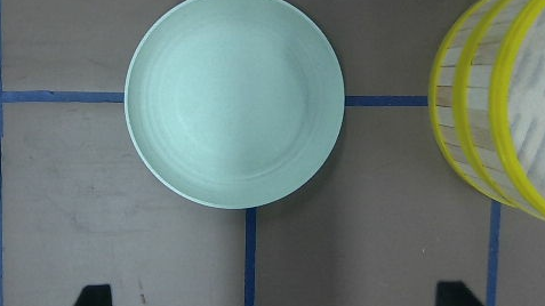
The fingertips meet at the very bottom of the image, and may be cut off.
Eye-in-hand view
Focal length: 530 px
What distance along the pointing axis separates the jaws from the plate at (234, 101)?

34.7 cm

